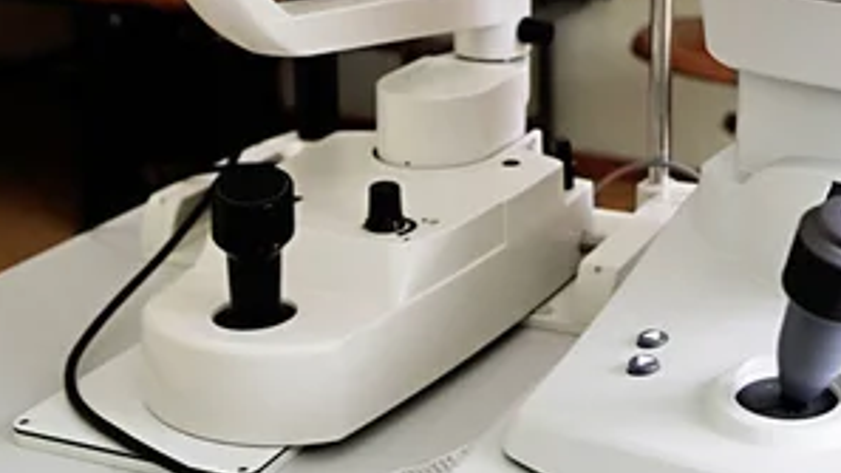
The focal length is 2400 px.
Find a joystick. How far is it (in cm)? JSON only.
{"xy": [831, 295], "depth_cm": 88.7}
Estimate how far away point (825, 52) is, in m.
1.026
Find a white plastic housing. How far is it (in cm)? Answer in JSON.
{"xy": [363, 298], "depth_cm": 109.1}
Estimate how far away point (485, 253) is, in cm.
115.1
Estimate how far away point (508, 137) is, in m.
1.230
